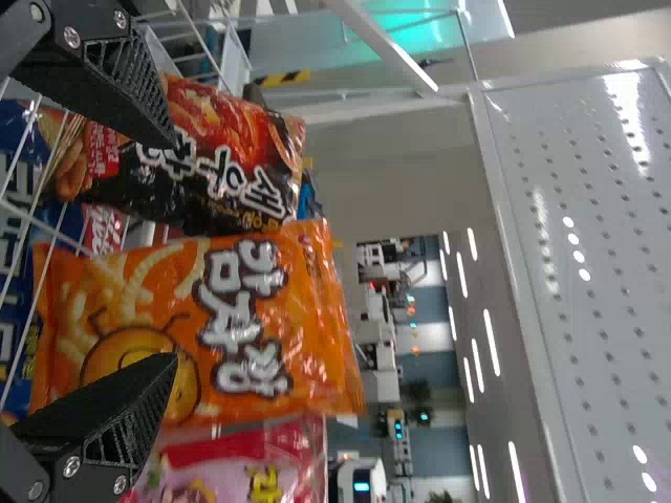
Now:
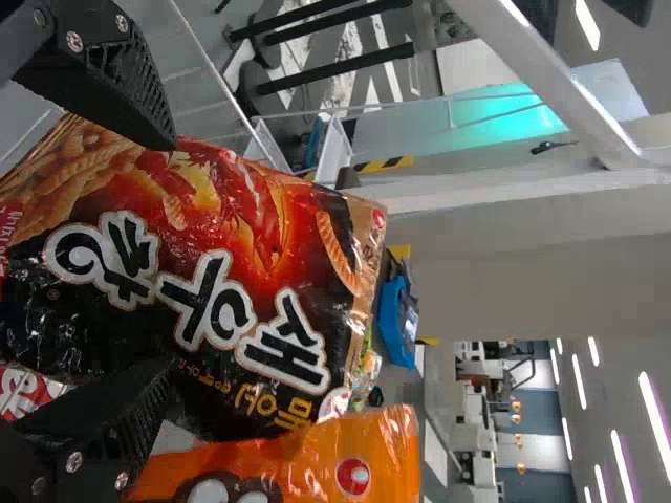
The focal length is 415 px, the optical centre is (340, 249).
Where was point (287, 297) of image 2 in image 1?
[259, 170]
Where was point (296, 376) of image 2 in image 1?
[269, 209]
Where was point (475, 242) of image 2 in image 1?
[370, 153]
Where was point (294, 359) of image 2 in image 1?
[267, 201]
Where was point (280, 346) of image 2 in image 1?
[259, 194]
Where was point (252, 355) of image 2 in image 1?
[247, 198]
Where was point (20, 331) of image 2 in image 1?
[129, 190]
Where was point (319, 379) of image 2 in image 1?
[280, 211]
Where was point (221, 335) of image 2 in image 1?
[232, 188]
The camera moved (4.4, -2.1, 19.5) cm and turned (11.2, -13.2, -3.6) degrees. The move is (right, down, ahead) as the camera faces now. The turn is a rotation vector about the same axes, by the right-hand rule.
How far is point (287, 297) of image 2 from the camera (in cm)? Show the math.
Same point in image 1: (259, 170)
Lens distortion: small
Corrected for the turn = (259, 170) rotated by (-11.2, 13.2, 3.6) degrees = (359, 251)
Shift in x = 359 - 287 = 72 px
Pixels from centre = 359 - 340 = 19 px
Depth = (focal length * move right - pixels from centre * move ahead) / shift = (415 * 4.4 - 19 * 19.5) / 72 = (1826 - 370.5) / 72 = 1455.5 / 72 = 20.2 cm
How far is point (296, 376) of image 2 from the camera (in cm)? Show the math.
Same point in image 1: (269, 209)
Lens distortion: small
Corrected for the turn = (269, 209) rotated by (-11.2, 13.2, 3.6) degrees = (366, 289)
Shift in y = 289 - 376 = -87 px
Pixels from centre = 289 - 249 = 40 px
Depth = (focal length * move down - pixels from centre * move ahead) / shift = (415 * (-2.1) - 40 * 19.5) / (-87) = (-871.5 - 780) / (-87) = -1651.5 / (-87) = 19.0 cm
